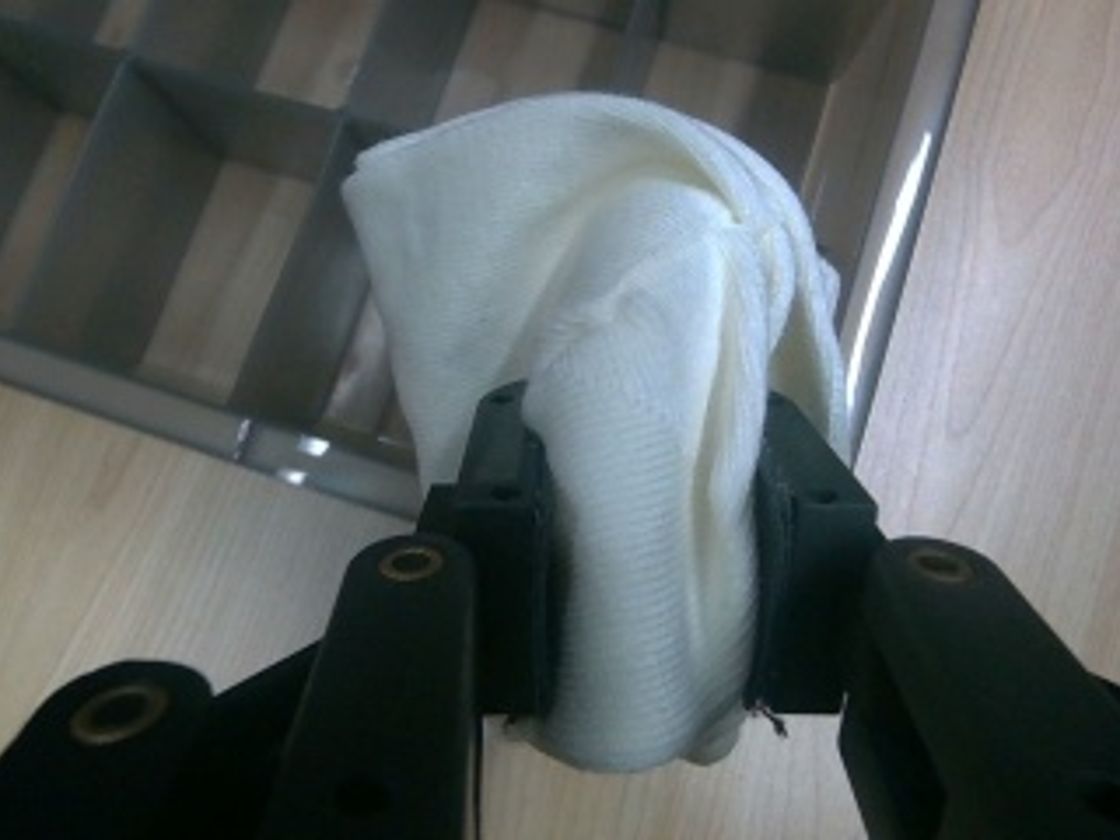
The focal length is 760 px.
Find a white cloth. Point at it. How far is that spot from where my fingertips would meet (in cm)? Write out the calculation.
Where the fingertips would meet: at (629, 464), depth ≈ 11.2 cm
White cloth: at (600, 267), depth ≈ 9.2 cm
Ahead = object depth − fingertip depth = 9.2 − 11.2 = -2.0 cm
Right of the fingertips ≈ -0.5 cm
Down from the fingertips ≈ -2.5 cm
Distance = √(ahead² + right² + down²) = √((-2.0)² + (-0.5)² + (-2.5)²) = 3.2 cm
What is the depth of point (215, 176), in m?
0.231
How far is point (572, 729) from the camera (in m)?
0.084
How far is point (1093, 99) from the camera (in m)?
0.218
